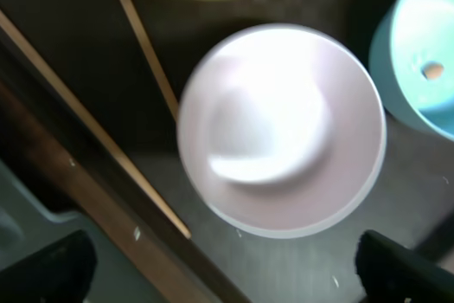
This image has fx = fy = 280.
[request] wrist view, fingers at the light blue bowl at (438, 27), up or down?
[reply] Up.
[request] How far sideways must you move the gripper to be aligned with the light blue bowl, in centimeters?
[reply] Right 15.8 centimeters.
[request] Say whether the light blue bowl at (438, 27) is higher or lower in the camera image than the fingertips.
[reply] Higher.
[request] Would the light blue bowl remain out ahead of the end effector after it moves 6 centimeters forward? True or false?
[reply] True.
